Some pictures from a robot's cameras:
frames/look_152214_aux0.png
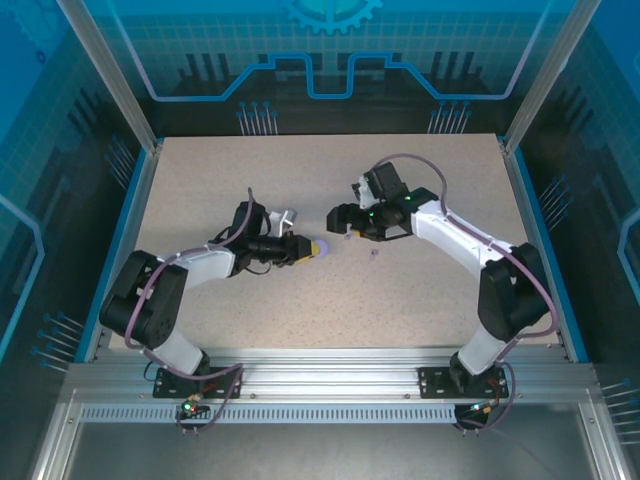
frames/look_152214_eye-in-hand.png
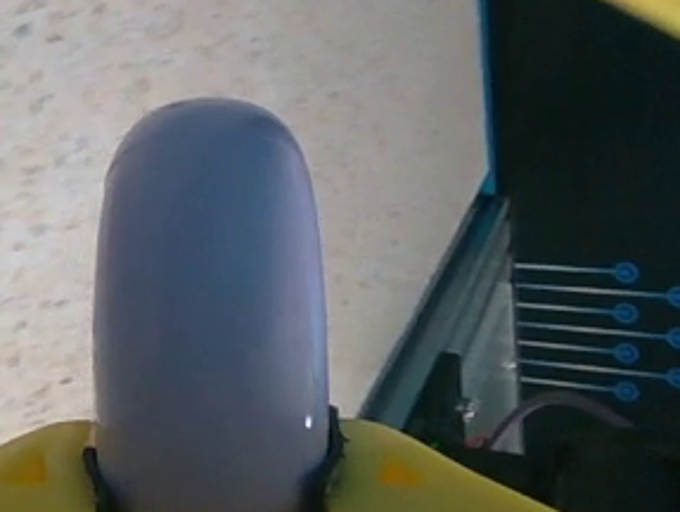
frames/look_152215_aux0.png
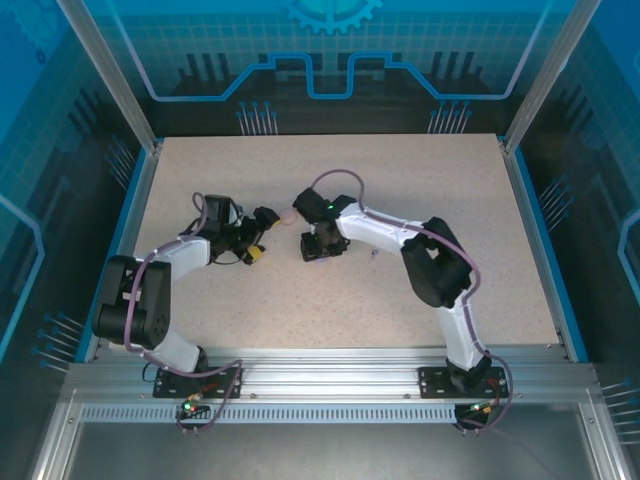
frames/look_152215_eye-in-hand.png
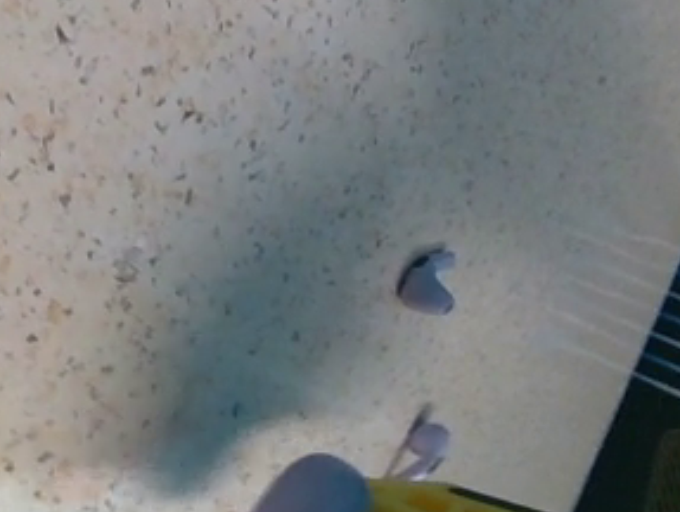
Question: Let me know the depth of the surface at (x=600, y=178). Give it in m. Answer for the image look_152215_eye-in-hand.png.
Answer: 0.468 m

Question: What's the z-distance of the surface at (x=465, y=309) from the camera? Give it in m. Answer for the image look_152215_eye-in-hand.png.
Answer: 0.367 m

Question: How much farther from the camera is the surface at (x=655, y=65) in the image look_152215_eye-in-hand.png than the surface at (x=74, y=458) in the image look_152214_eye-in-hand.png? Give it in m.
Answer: 0.395 m

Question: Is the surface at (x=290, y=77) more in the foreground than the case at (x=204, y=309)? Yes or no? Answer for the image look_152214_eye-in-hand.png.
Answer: No

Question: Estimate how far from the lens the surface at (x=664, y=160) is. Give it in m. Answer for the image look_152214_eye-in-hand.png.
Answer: 0.722 m

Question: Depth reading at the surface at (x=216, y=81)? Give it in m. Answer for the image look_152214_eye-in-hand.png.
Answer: 0.299 m

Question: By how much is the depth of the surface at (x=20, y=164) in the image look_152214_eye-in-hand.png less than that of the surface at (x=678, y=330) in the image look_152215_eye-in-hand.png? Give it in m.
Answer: 0.613 m

